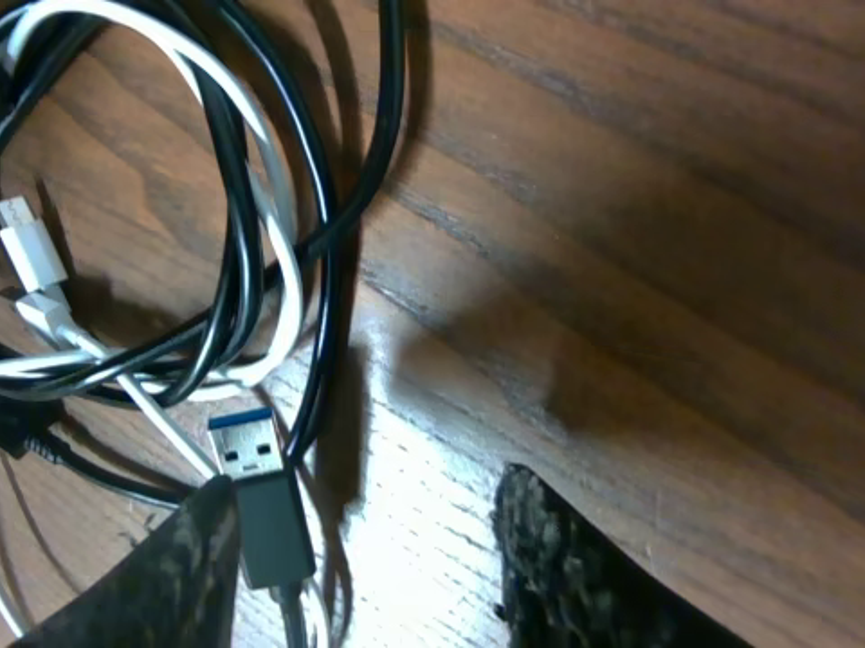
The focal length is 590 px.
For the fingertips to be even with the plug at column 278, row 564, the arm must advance 1cm.
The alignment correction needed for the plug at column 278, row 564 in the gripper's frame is 1cm to the left and 2cm down.
